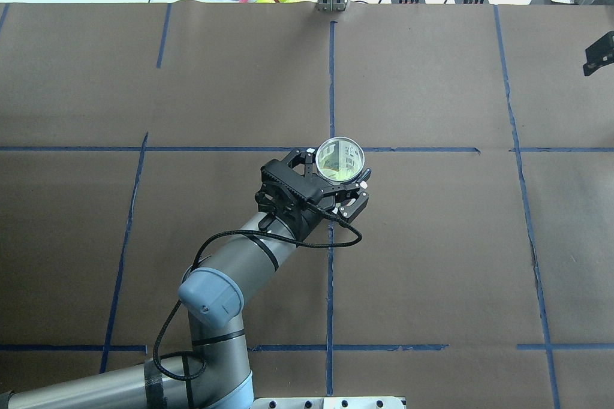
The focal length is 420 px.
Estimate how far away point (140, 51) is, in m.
0.983
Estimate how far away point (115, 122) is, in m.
0.919
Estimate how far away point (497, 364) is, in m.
0.749
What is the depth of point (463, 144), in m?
0.902
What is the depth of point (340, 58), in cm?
97.9
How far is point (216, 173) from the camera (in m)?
0.878
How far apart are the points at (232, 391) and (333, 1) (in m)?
0.859
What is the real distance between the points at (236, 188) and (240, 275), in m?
0.378
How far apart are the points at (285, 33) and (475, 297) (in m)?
0.733
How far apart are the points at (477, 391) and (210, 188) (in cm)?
63.4
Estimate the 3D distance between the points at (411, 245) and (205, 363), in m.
0.429
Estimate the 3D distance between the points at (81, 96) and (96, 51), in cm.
12.6
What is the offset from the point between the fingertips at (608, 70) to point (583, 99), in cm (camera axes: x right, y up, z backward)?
7.1, -0.5, -19.9
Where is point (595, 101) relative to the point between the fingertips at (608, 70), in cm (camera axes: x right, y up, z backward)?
9.6, -0.9, -19.8
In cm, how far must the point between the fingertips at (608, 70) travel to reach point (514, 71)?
25.6
